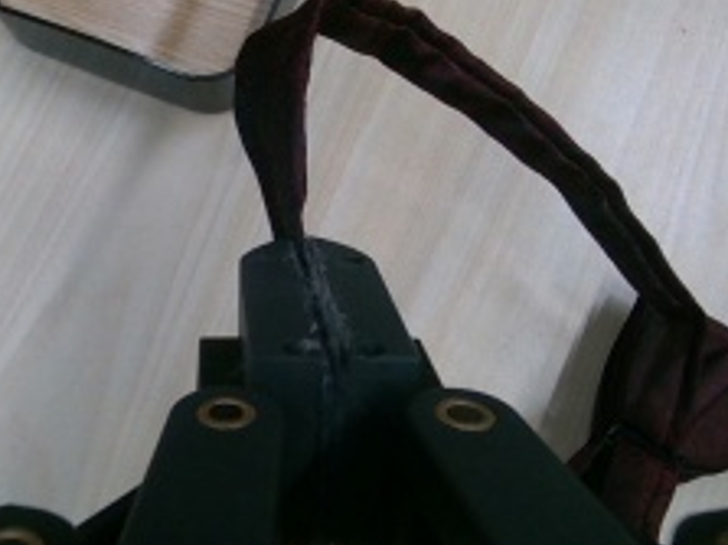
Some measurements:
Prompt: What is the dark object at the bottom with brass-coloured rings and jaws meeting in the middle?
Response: A robot gripper

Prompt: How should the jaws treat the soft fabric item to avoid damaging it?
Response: Grip it gently, without yanking

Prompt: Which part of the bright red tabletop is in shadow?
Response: The tabletop isn't red; it's pale wood-grain

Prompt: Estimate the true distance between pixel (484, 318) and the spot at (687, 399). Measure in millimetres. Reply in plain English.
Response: Around 59 millimetres.

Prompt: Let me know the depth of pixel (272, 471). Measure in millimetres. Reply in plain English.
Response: Maybe 64 millimetres.

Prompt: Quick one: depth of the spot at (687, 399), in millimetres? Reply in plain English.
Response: Maybe 221 millimetres.

